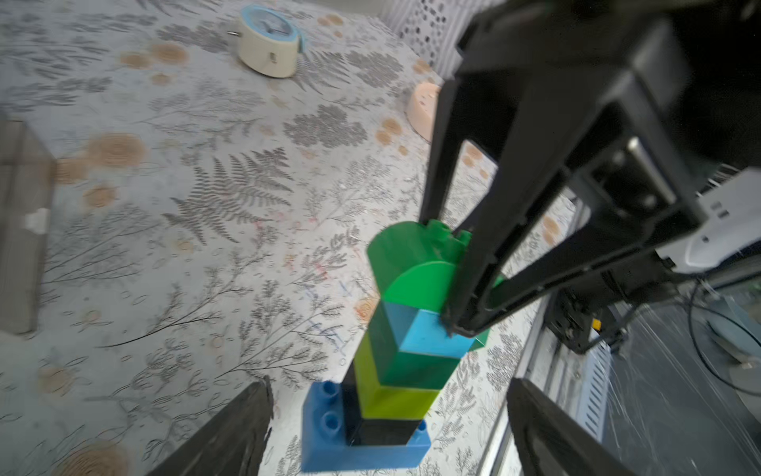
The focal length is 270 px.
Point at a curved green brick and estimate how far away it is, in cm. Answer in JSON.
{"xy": [413, 253], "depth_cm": 9.1}
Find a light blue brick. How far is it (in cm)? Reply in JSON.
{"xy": [418, 329], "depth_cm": 9.8}
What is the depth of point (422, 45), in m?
0.733
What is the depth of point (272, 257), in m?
0.284
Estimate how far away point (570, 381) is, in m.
0.361
